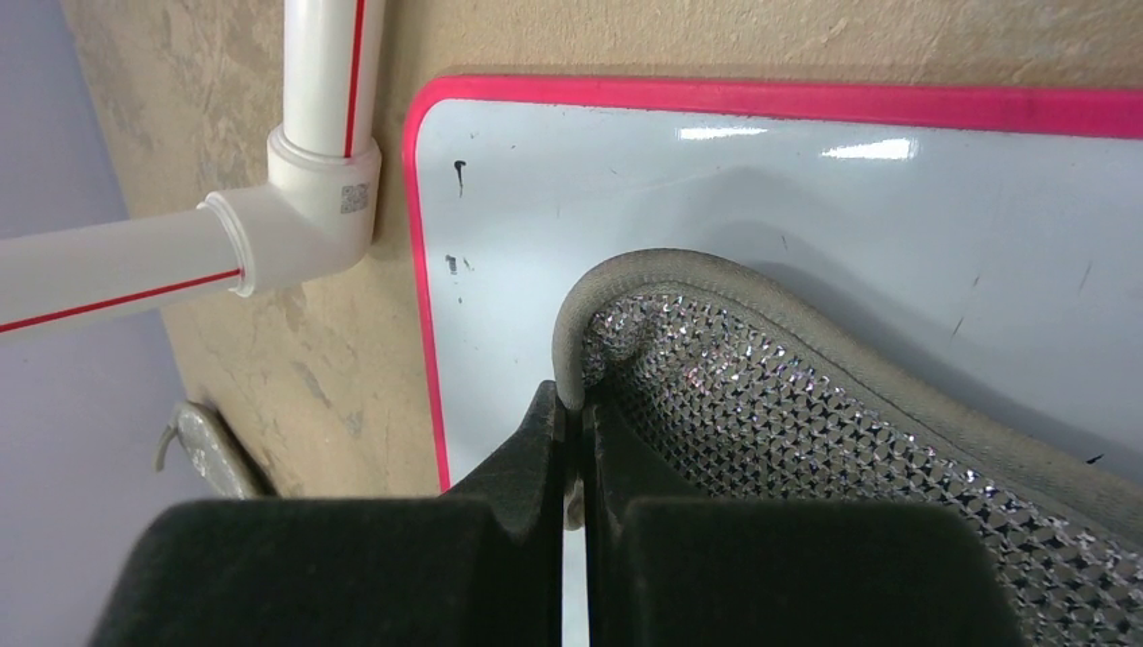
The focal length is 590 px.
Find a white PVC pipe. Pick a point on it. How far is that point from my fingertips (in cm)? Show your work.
Where the fingertips would meet: at (574, 435), depth ≈ 14.8 cm
White PVC pipe: at (105, 270), depth ≈ 15.6 cm
Forward = object depth - fingertip depth = 15.6 - 14.8 = 0.8 cm
Right of the fingertips ≈ -12.7 cm
Down from the fingertips ≈ -4.3 cm
Total distance = √(forward² + right² + down²) = √(0.8² + (-12.7)² + (-4.3)²) = 13.4 cm
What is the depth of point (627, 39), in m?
0.123
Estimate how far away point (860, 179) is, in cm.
10.0
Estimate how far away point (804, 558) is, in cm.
3.1
